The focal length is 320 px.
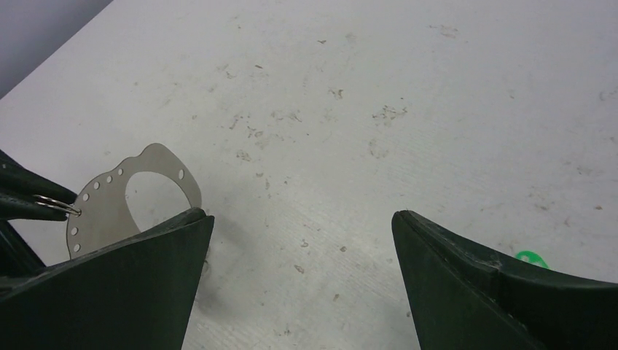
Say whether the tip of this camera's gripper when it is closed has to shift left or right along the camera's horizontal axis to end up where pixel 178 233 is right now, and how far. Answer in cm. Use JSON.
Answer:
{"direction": "left", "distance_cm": 4.3}

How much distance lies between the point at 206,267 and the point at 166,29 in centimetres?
41.3

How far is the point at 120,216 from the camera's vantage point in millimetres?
197

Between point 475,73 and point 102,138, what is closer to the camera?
point 475,73

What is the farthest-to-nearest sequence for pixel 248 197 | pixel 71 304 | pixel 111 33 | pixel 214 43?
pixel 111 33, pixel 214 43, pixel 248 197, pixel 71 304

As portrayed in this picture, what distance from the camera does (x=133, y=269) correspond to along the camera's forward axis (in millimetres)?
83

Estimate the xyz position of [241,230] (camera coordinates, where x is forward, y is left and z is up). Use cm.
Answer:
(32.6, 6.7, -5.8)

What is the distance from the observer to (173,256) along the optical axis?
0.11m

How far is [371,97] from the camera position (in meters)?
0.37

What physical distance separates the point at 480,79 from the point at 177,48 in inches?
16.89

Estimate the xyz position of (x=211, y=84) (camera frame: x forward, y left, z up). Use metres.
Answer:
(0.435, 0.131, 0.123)

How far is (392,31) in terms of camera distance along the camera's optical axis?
410mm

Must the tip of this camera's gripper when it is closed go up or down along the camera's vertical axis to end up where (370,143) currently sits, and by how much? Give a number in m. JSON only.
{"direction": "up", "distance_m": 0.052}

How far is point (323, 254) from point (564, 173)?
0.762ft

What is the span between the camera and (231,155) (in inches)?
14.66

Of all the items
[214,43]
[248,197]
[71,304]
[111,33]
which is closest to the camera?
[71,304]

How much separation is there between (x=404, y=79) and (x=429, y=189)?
0.14 meters

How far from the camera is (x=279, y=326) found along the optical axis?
0.28 meters

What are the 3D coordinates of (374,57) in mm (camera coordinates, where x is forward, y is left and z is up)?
(396, -86, 147)

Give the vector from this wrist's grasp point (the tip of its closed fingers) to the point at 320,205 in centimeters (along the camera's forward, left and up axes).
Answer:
(17.1, -1.7, -1.3)

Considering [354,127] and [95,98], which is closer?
[354,127]

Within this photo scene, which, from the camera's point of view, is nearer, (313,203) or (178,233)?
(178,233)

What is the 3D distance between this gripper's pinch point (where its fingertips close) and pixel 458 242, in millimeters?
72

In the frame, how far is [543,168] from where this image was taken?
29.0 cm

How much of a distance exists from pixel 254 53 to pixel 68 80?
32.5cm

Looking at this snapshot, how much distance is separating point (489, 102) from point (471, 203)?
0.12 meters

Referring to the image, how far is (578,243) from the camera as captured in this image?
257mm
